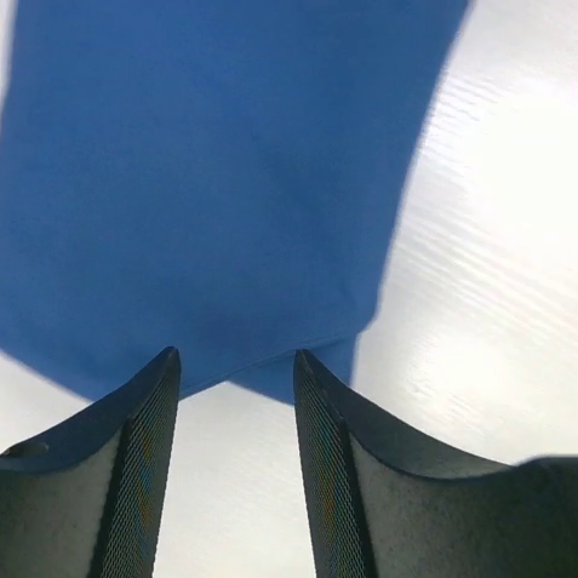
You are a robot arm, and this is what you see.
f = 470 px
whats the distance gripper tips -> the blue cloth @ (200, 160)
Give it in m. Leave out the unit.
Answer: 0.104
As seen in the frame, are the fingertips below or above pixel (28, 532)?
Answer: above
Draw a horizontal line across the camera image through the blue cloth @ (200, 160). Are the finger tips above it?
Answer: no
